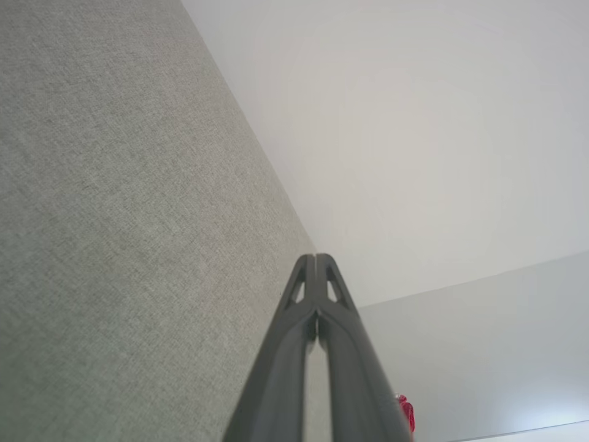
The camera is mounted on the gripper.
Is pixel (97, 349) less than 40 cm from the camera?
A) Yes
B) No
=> A)
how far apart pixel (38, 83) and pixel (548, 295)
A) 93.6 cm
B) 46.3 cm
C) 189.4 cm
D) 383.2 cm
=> A)
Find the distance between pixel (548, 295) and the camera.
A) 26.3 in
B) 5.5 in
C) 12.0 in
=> A)
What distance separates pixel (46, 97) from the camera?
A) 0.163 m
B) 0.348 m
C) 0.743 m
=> A)
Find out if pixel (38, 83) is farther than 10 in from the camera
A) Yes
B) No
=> B)
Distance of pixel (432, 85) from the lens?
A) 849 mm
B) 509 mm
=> B)
